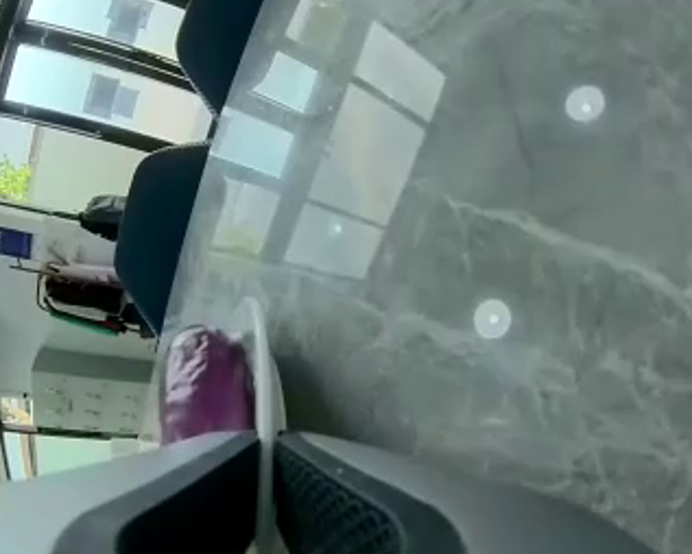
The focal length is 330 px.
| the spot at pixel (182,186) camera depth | 19.8 inches |
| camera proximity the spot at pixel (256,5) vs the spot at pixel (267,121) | the spot at pixel (267,121) |
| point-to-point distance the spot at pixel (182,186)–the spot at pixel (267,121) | 12.0 inches |
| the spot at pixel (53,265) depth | 89.6 inches |
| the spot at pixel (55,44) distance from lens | 77.1 inches |
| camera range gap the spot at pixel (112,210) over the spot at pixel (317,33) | 81.4 inches |
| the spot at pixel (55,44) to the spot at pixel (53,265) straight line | 85.7 inches |
